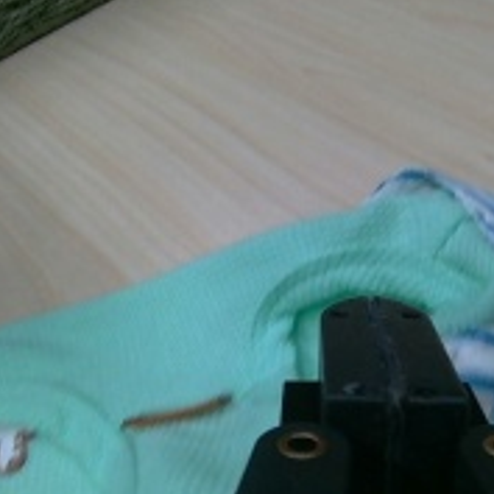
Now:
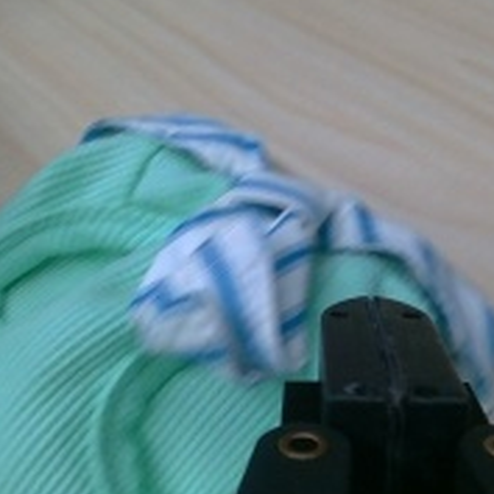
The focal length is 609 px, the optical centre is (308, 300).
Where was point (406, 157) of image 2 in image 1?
hidden
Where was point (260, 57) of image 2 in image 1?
[299, 147]
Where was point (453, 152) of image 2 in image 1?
hidden
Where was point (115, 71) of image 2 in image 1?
[162, 158]
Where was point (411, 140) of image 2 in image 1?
hidden
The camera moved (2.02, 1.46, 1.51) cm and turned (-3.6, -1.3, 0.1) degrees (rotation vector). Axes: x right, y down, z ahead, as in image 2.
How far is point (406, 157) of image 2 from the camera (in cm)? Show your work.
Same point in image 1: hidden, so can't triangulate
Estimated depth ~ 20.1 cm
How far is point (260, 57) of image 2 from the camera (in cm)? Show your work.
Same point in image 1: (299, 147)
Lens distortion: small
Without the rotation = (299, 147) rotated by (3.6, 1.3, -0.1) degrees = (312, 106)
Shift in x = 312 - 260 = 52 px
Pixels from centre = 312 - 308 = 4 px
Depth = (focal length * move right - pixels from centre * move ahead) / shift = (609 * 2.02 - 4 * 1.51) / 52 = (1230.18 - 6.04) / 52 = 1224.14 / 52 = 23.5 cm
